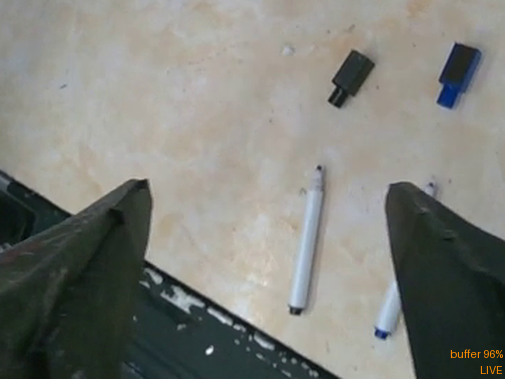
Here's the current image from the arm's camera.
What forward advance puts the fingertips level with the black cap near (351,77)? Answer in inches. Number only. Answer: 5.5
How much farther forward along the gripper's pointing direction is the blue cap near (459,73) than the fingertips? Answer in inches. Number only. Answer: 4.8
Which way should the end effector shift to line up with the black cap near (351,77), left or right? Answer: right
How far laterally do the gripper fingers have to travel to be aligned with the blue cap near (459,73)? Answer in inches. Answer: 3.7 right
